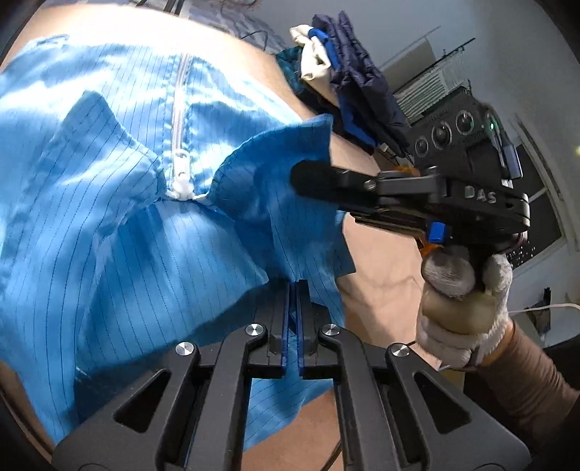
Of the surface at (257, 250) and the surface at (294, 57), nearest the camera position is the surface at (257, 250).
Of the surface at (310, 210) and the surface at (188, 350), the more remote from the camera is the surface at (310, 210).
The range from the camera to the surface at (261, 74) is three hundred sixty-four millimetres.
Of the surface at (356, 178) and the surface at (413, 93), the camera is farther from the surface at (413, 93).
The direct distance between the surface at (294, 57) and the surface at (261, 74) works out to one hundred forty millimetres.
